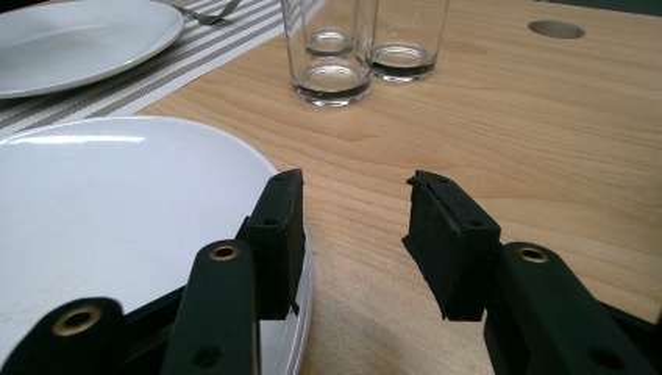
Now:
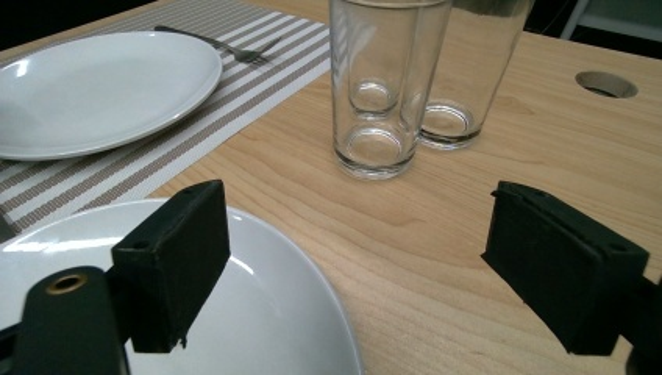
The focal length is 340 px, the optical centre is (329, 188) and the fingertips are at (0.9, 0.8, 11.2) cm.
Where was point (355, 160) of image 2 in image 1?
[311, 88]
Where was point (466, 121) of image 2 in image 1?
[421, 57]
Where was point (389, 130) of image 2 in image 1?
[345, 66]
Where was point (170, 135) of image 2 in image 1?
[130, 83]
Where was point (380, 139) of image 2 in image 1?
[336, 74]
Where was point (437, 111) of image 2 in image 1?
[394, 52]
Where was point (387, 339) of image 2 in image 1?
[338, 227]
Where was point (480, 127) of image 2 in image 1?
[433, 61]
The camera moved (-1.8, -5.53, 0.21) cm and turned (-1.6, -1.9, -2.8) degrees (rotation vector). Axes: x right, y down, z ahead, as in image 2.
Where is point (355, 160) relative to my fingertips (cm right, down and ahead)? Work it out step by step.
In image 1: (311, 88)
Lens distortion: small
With the camera's turn undone = (311, 88) rotated by (1.6, 1.9, 2.8) degrees = (327, 77)
Parallax in y = 77 - 160 = -83 px
Pixels from centre = 77 - 188 = -111 px
Depth = (focal length * move down - pixels from centre * move ahead) / parallax = (340 * (-5.53) - (-111) * 0.21) / (-83) = (-1880.2 - (-23.31)) / (-83) = -1856.89 / (-83) = 22.4 cm
Right of the camera = (x - centre x) * depth / focal length = (355 - 329) * 22.4 / 340 = 1.7 cm
Down from the camera = (y - centre y) * depth / focal length = (160 - 188) * 22.4 / 340 = -1.8 cm
From the fingertips = (right, down, depth) - fingertips = (1.7, -1.8, 22.4) - (0.9, 0.8, 11.2) = (0.8, -2.6, 11.2) cm
If I closed now, would that point be between the fingertips? no
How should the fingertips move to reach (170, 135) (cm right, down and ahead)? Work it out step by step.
In image 1: (130, 83)
Lens distortion: small
With the camera's turn undone = (130, 83) rotated by (1.6, 1.9, 2.8) degrees = (149, 65)
Parallax in y = 65 - 135 = -70 px
Pixels from centre = 65 - 188 = -123 px
Depth = (focal length * move down - pixels from centre * move ahead) / parallax = (340 * (-5.53) - (-123) * 0.21) / (-70) = (-1880.2 - (-25.83)) / (-70) = -1854.37 / (-70) = 26.5 cm
Right of the camera = (x - centre x) * depth / focal length = (170 - 329) * 26.5 / 340 = -12.4 cm
Down from the camera = (y - centre y) * depth / focal length = (135 - 188) * 26.5 / 340 = -4.1 cm
From the fingertips = (right, down, depth) - fingertips = (-12.4, -4.1, 26.5) - (0.9, 0.8, 11.2) = (-13.3, -4.9, 15.3) cm
If I closed now, would that point be between the fingertips? no
